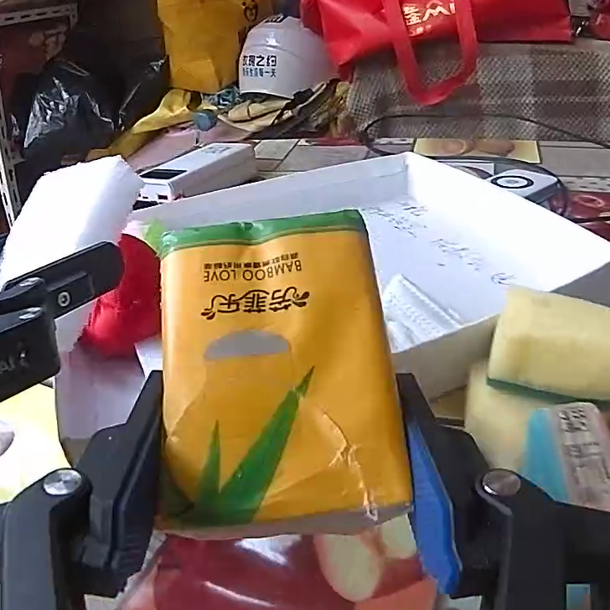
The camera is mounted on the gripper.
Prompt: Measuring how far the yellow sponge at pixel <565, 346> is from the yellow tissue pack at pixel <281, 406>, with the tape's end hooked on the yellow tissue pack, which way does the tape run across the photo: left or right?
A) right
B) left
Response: A

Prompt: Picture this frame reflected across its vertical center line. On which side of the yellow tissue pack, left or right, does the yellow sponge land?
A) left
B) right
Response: A

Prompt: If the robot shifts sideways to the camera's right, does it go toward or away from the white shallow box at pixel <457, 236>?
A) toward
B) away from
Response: A

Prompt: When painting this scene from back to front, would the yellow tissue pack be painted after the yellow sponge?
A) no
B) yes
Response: B

